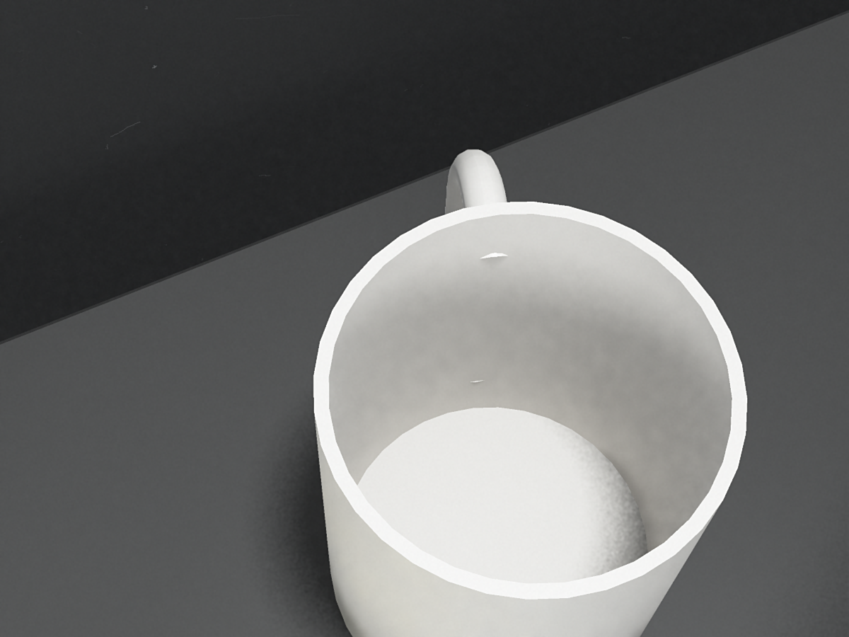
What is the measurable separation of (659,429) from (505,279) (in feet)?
0.18

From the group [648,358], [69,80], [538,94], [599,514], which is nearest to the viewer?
[648,358]

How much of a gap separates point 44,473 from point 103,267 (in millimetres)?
156

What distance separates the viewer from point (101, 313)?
1.376 ft

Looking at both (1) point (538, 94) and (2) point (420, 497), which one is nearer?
(2) point (420, 497)

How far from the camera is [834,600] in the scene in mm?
387

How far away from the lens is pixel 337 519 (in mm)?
308

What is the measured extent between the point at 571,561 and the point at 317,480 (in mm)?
72

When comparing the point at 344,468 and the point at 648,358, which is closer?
the point at 344,468

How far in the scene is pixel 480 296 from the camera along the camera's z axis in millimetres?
345

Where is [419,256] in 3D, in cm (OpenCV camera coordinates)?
(-0.1, -1.3, 31.6)

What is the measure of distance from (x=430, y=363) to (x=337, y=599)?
0.07 m

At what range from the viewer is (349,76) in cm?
50.8

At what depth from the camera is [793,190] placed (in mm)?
444

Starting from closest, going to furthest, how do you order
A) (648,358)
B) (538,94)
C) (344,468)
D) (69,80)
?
(344,468) → (648,358) → (69,80) → (538,94)

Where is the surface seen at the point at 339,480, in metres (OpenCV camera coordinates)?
(-0.016, 0.031, 0.284)

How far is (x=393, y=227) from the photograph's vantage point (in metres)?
0.43

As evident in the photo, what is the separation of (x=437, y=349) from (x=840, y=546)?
0.12 m

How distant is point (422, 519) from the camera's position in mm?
390

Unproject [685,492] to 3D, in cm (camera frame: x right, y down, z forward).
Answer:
(6.0, 4.0, 33.9)

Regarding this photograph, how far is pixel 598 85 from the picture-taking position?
23.28 inches
